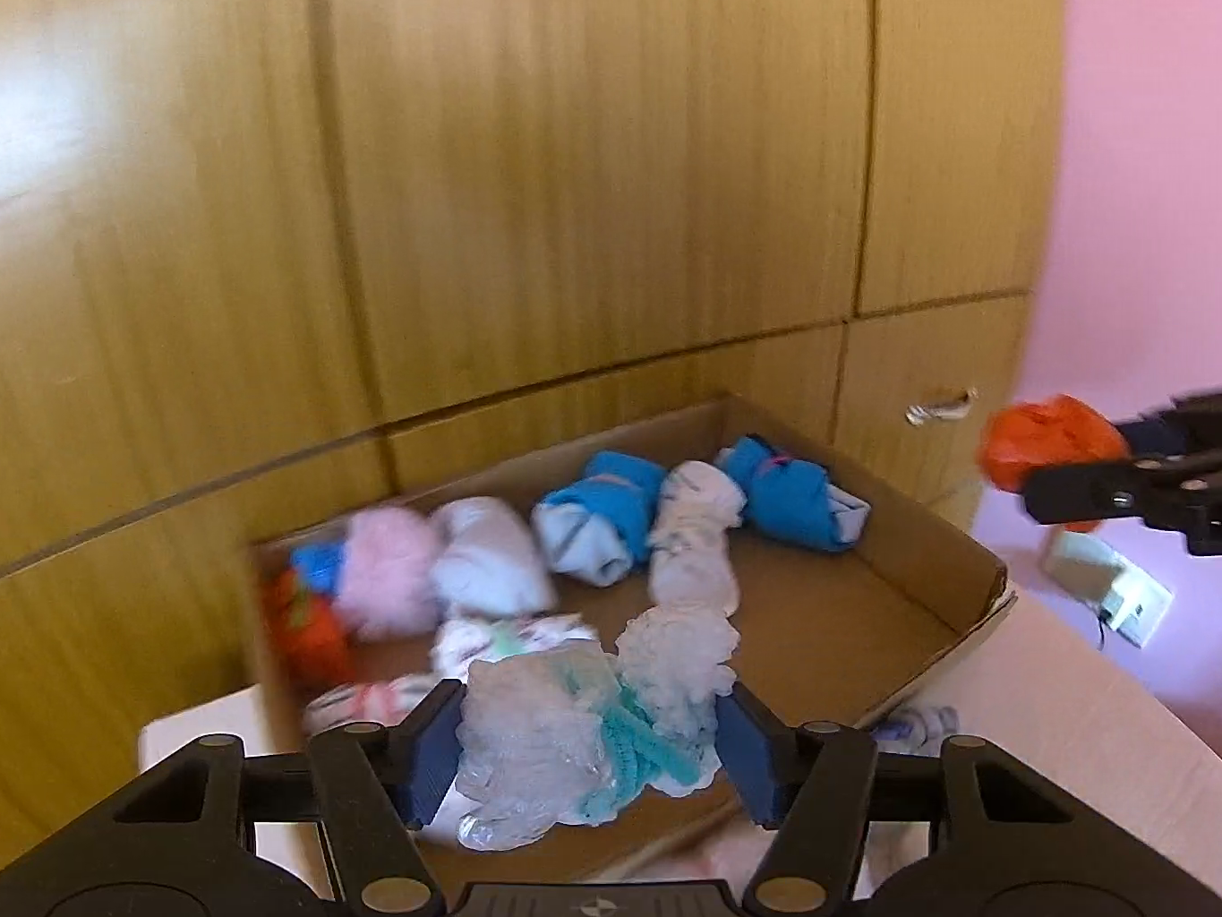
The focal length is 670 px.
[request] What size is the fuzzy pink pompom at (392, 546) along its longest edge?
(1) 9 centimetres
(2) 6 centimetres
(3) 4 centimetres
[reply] (2) 6 centimetres
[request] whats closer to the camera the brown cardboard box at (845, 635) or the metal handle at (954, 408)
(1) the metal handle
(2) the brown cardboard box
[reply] (2) the brown cardboard box
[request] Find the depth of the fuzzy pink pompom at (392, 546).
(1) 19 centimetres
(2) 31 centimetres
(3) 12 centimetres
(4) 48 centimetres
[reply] (2) 31 centimetres
